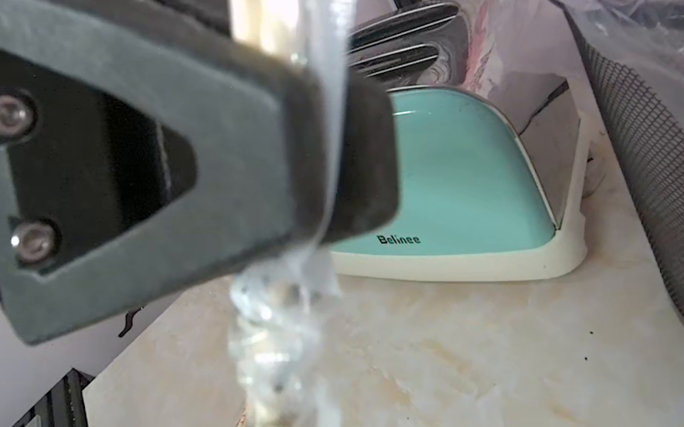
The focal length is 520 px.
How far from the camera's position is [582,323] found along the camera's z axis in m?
0.439

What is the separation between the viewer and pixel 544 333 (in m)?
0.448

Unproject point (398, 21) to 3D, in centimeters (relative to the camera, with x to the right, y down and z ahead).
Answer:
(5.0, -17.1, 49.5)

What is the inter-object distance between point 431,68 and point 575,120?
188 millimetres

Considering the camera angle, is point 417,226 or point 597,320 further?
point 417,226

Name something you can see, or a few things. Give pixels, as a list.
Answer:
- clear packaging [281, 348]

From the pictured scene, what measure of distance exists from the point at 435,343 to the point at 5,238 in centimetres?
43.6

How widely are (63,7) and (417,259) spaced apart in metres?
0.457

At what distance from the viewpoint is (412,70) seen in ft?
1.367

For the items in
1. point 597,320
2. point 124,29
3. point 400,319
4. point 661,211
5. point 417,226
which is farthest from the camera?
point 400,319

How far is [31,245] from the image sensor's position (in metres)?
0.088

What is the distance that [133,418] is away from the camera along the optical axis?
0.606m

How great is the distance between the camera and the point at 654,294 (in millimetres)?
431

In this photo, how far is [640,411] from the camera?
1.256 feet

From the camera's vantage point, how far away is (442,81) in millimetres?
393

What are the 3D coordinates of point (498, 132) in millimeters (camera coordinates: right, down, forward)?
(110, -56, 390)

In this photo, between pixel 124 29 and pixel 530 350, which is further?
pixel 530 350

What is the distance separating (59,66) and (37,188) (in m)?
0.028
